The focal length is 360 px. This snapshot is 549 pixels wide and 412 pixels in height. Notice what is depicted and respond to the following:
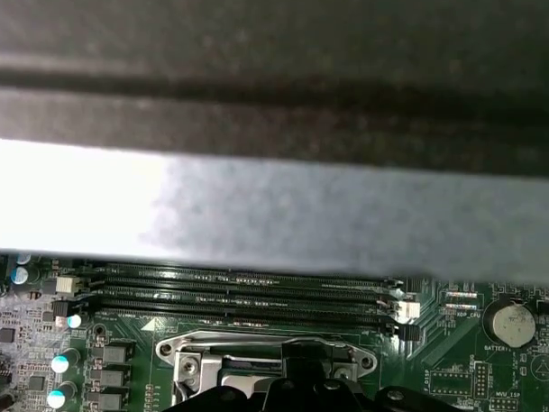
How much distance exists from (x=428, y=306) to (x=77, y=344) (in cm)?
16.6

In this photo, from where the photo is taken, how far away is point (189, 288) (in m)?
0.166

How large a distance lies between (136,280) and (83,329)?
34mm

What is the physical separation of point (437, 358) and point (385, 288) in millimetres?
43

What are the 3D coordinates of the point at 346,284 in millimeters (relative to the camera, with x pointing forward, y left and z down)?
(165, -34, 36)

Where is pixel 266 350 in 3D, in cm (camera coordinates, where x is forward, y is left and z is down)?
(16.3, 0.4, 6.6)

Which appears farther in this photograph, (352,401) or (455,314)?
(455,314)

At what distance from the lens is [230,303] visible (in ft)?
0.544

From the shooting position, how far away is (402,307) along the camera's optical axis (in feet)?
0.501

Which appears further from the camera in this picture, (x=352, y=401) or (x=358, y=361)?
(x=358, y=361)

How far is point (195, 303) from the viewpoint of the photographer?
0.544 ft

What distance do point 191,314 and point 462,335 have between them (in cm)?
12.9

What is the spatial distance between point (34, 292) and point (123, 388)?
6.1 cm

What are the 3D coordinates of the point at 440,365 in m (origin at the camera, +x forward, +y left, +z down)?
(0.166, -0.078, 0.075)

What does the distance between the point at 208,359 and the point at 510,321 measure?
0.458 ft

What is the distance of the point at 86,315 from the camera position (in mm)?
162

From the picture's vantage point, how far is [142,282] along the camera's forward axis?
166 mm

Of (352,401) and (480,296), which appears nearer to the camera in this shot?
(352,401)

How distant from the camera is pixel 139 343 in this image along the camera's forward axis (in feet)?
0.543

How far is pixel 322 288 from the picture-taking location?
0.545 feet

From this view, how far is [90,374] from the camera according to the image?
0.534 ft
